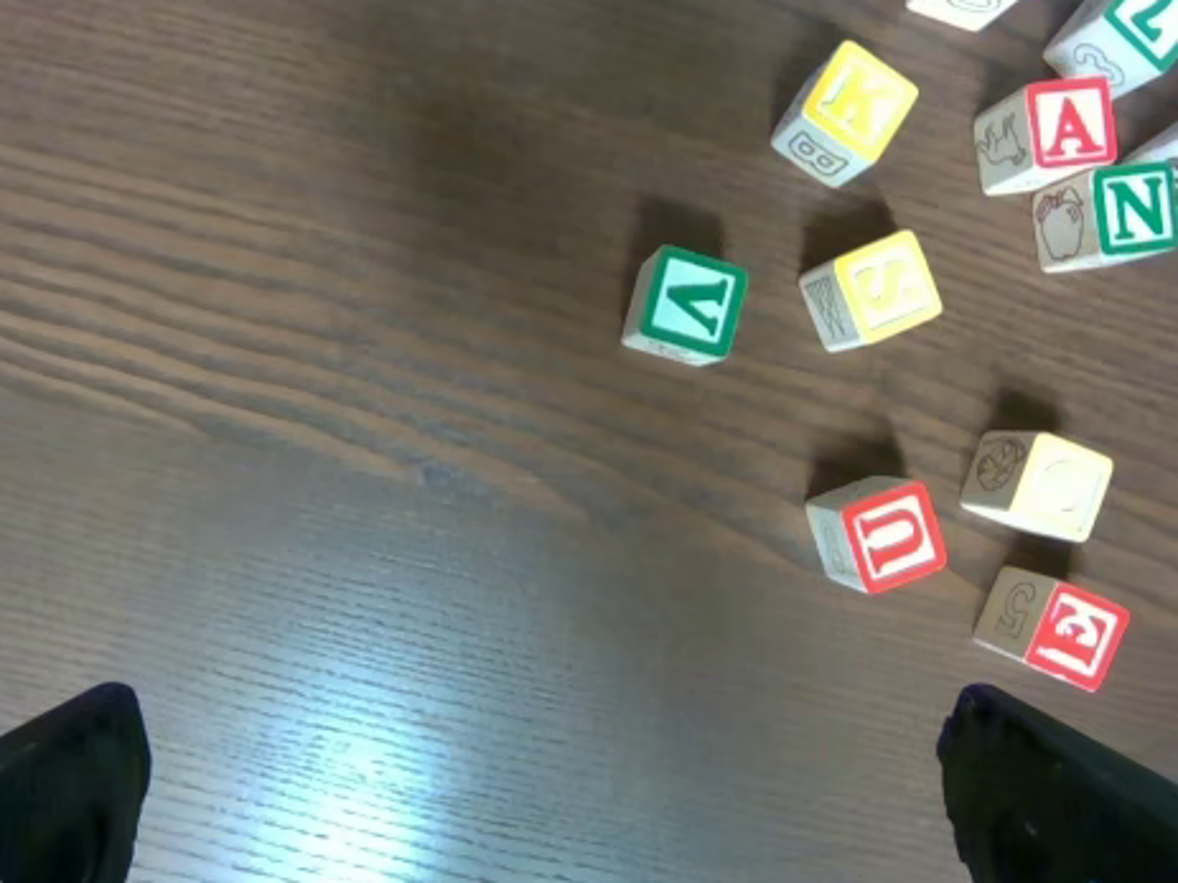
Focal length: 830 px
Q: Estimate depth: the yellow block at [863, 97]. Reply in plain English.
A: It's roughly 26.5 centimeters from the lens.
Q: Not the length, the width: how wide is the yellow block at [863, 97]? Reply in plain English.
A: Roughly 3.1 centimeters.
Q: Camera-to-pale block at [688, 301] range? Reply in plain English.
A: The depth is 26.2 centimeters.
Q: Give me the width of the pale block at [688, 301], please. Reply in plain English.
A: That'd be about 3.4 centimeters.
